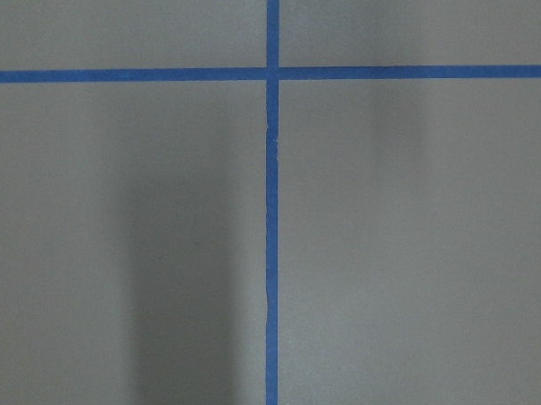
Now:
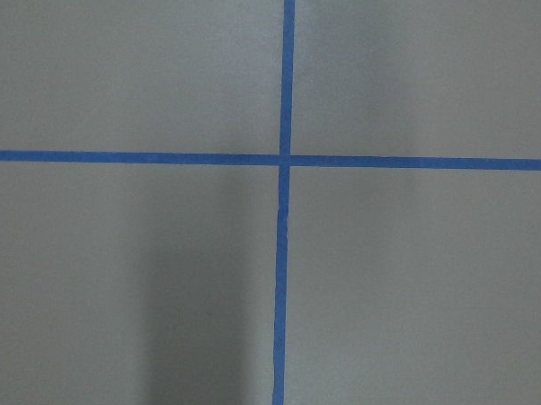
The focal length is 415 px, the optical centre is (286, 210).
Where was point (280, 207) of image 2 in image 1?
[269, 127]
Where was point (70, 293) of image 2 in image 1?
[47, 225]
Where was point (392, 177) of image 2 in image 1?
[392, 90]
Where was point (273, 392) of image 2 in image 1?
[267, 322]
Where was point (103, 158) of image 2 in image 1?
[71, 77]
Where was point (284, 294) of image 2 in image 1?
[276, 221]
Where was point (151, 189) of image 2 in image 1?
[126, 110]
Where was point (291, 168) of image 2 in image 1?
[280, 82]
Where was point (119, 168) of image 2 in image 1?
[89, 87]
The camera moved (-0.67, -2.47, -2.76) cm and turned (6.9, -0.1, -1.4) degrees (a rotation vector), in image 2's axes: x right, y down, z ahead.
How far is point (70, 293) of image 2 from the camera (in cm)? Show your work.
Same point in image 1: (47, 225)
Lens distortion: small
Corrected for the turn = (47, 225) rotated by (-6.9, 0.1, 1.4) degrees = (44, 270)
Shift in x = 44 - 70 = -26 px
Pixels from centre = 44 - 286 = -242 px
Depth = (focal length * move right - pixels from centre * move ahead) / shift = (415 * (-0.67) - (-242) * (-2.76)) / (-26) = (-278.05 - 667.92) / (-26) = -945.97 / (-26) = 36.4 cm
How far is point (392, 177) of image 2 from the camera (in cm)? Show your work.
Same point in image 1: (392, 90)
Lens distortion: small
Corrected for the turn = (392, 90) rotated by (-6.9, 0.1, 1.4) degrees = (392, 145)
Shift in y = 145 - 177 = -32 px
Pixels from centre = 145 - 210 = -65 px
Depth = (focal length * move down - pixels from centre * move ahead) / shift = (415 * (-2.47) - (-65) * (-2.76)) / (-32) = (-1025.05 - 179.4) / (-32) = -1204.45 / (-32) = 37.6 cm
